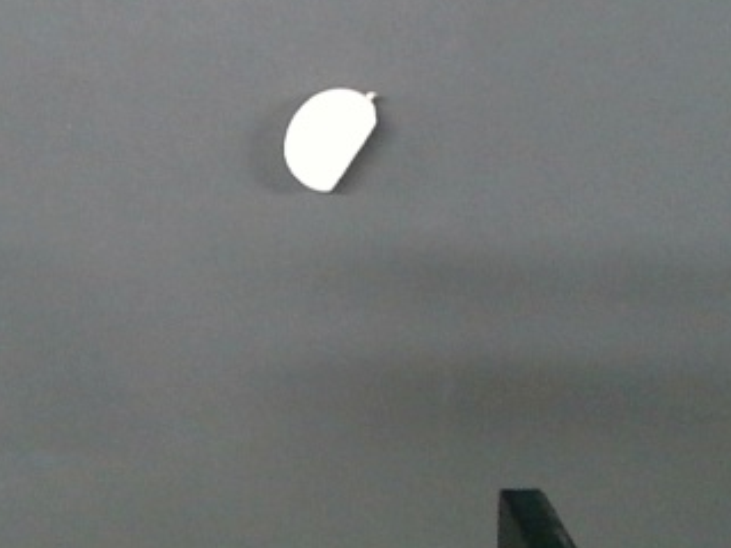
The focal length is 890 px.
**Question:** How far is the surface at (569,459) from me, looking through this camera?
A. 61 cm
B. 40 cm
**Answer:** A.

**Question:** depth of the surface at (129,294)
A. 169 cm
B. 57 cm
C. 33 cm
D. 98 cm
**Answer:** B.

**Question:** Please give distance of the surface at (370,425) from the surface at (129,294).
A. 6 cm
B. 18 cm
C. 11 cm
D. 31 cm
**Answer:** B.

